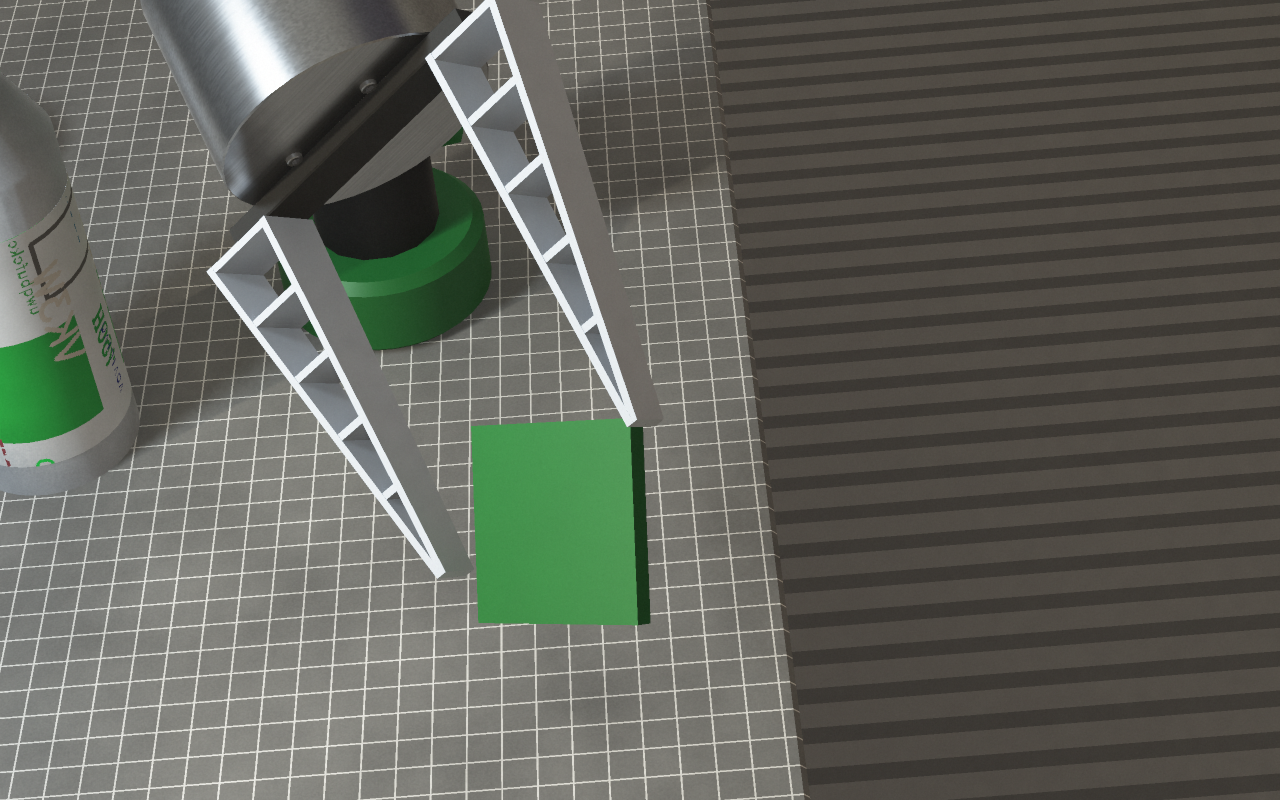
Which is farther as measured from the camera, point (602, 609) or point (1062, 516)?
point (1062, 516)

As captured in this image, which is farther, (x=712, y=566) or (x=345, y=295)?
(x=712, y=566)

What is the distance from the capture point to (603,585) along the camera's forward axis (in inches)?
23.63

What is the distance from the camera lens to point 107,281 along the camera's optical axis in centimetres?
94.2

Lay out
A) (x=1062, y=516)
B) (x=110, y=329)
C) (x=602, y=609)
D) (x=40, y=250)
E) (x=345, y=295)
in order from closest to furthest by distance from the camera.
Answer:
(x=602, y=609)
(x=345, y=295)
(x=40, y=250)
(x=110, y=329)
(x=1062, y=516)

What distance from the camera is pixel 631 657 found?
0.78 meters

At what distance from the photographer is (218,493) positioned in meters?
0.85

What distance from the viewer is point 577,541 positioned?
0.60 meters

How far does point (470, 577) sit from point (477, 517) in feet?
0.61

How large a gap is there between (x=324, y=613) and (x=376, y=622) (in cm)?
1.9

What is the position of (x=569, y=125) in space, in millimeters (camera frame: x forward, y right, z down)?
(617, -19, -74)

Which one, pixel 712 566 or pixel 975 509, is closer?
pixel 712 566

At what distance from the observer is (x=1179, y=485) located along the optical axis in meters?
1.92

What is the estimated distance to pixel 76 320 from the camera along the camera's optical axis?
2.675 ft

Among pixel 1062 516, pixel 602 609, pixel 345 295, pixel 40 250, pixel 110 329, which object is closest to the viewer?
pixel 602 609

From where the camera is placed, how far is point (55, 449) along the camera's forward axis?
0.84 meters

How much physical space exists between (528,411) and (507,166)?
258 mm

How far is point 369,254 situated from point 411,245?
1.7cm

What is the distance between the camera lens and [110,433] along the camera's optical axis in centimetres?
85.3

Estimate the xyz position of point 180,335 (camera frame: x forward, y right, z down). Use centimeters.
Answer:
(91.4, -18.3, -2.6)

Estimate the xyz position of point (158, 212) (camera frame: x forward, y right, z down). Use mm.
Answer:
(973, -204, -80)

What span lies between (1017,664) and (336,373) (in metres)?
1.21

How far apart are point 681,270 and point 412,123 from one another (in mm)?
269
